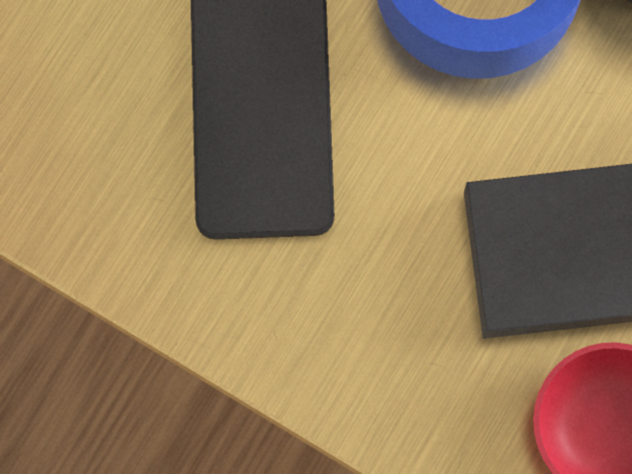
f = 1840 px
The scene depth at point (547,196) is 37 inches.
The z-distance from the camera to point (620,390) is 37 inches.
From where the picture was taken, point (471,415) is about 37 inches away.
The actual distance between point (471,415) and point (76,111) is close to 10 inches.
From the viewpoint of this photo, point (66,134) is 38 inches away.
The camera is separated from point (76,111) by 38 inches.
In camera coordinates, point (528,216) has a depth of 37 inches.
